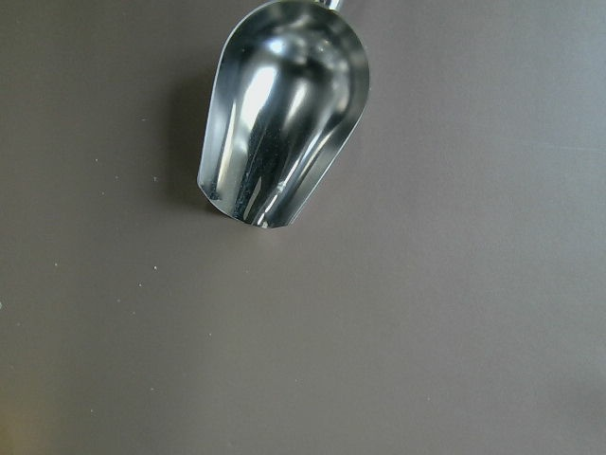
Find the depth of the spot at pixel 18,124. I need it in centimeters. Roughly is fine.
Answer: 31
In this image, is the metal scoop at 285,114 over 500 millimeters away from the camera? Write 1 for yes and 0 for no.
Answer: 0
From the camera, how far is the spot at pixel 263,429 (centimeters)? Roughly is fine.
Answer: 32
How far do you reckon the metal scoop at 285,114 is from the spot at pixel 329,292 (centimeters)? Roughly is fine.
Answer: 13
